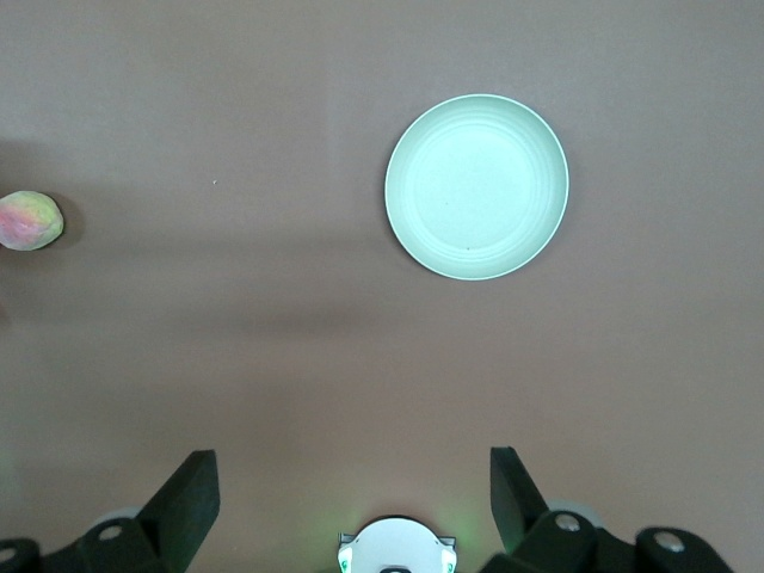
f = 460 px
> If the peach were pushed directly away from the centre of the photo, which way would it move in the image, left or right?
left
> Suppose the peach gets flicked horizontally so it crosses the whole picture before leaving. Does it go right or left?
right
